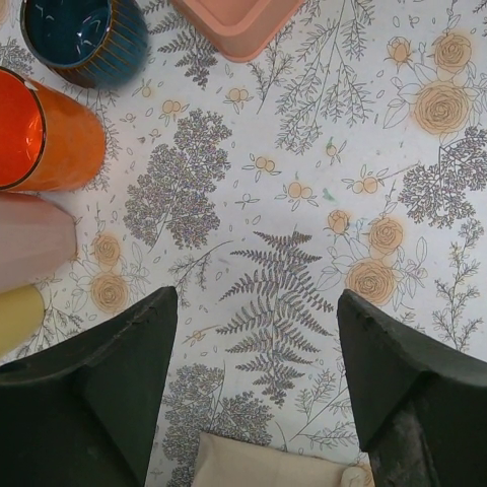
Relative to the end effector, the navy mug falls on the left.
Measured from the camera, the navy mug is 0.342 metres away.
